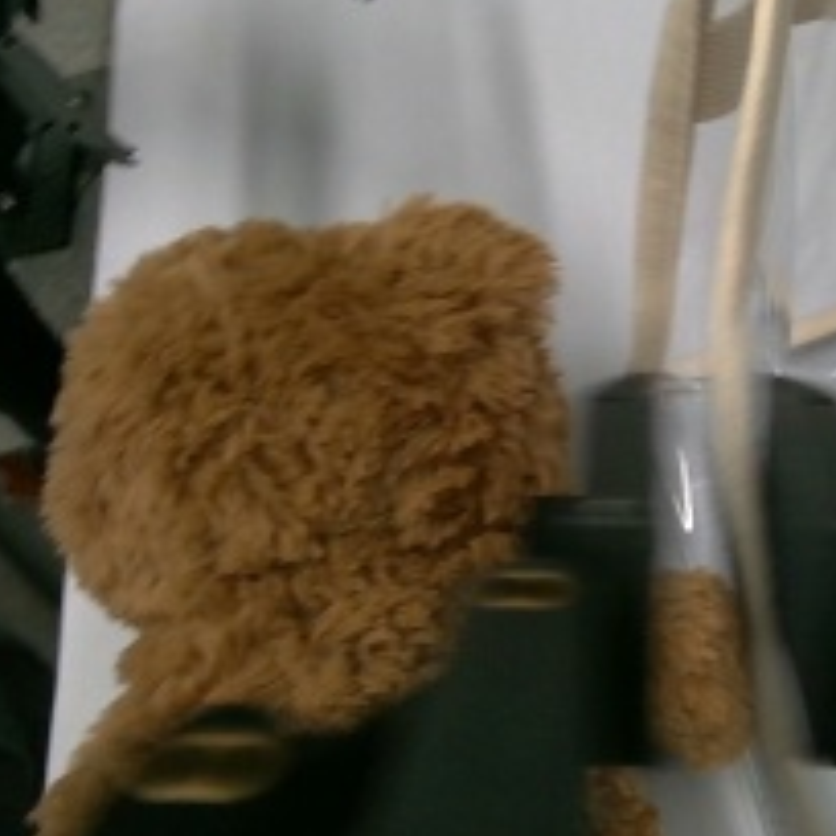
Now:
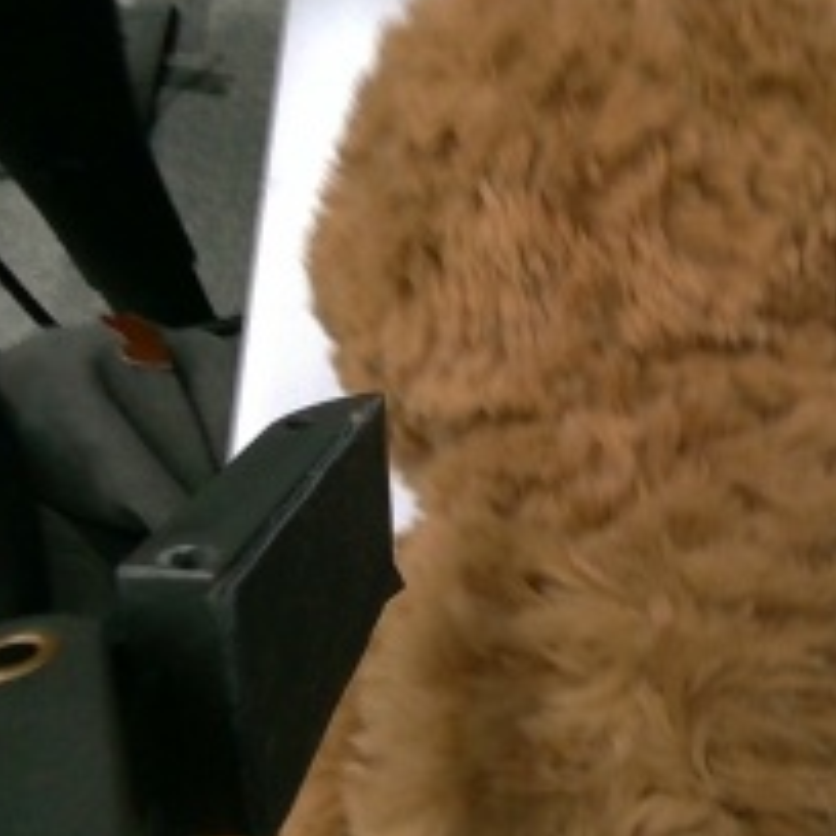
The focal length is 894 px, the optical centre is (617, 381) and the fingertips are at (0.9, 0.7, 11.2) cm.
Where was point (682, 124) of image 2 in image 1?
[243, 417]
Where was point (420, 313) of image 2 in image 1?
[103, 549]
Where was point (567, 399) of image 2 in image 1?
[190, 610]
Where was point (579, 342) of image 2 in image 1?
[191, 571]
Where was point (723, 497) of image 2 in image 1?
[271, 680]
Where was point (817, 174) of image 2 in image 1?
[349, 432]
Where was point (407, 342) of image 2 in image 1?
[101, 566]
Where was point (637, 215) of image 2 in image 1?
[217, 484]
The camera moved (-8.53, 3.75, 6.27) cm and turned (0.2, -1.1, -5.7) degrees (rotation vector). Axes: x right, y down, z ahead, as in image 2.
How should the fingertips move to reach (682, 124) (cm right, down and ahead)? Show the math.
Match in image 1: (243, 417)
Lens distortion: small
Corrected for the turn = (243, 417) rotated by (-0.2, 1.1, 5.7) degrees = (261, 384)
Shift in x = 261 - 682 = -421 px
Pixels from centre = 261 - 617 = -356 px
Depth = (focal length · move right - pixels from centre · move ahead) / shift = (894 · (-8.53) - (-356) · 6.27) / (-421) = (-7625.82 - (-2232.12)) / (-421) = -5393.7 / (-421) = 12.8 cm
Right of the camera = (x - centre x) · depth / focal length = (682 - 617) · 12.8 / 894 = 0.9 cm
Down from the camera = (y - centre y) · depth / focal length = (124 - 381) · 12.8 / 894 = -3.7 cm
From the fingertips = (right, down, depth) - fingertips = (0.9, -3.7, 12.8) - (0.9, 0.7, 11.2) = (0.0, -4.4, 1.6) cm
Between the fingers? no
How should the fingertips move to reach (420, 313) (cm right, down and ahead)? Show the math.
Match in image 1: (103, 549)
Lens distortion: small
Corrected for the turn = (103, 549) rotated by (-0.2, 1.1, 5.7) degrees = (111, 500)
Shift in x = 111 - 420 = -309 px
Pixels from centre = 111 - 617 = -506 px
Depth = (focal length · move right - pixels from centre · move ahead) / shift = (894 · (-8.53) - (-506) · 6.27) / (-309) = (-7625.82 - (-3172.62)) / (-309) = -4453.2 / (-309) = 14.4 cm
Right of the camera = (x - centre x) · depth / focal length = (420 - 617) · 14.4 / 894 = -3.2 cm
Down from the camera = (y - centre y) · depth / focal length = (313 - 381) · 14.4 / 894 = -1.1 cm
From the fingertips = (right, down, depth) - fingertips = (-3.2, -1.1, 14.4) - (0.9, 0.7, 11.2) = (-4.1, -1.8, 3.2) cm
Between the fingers? no
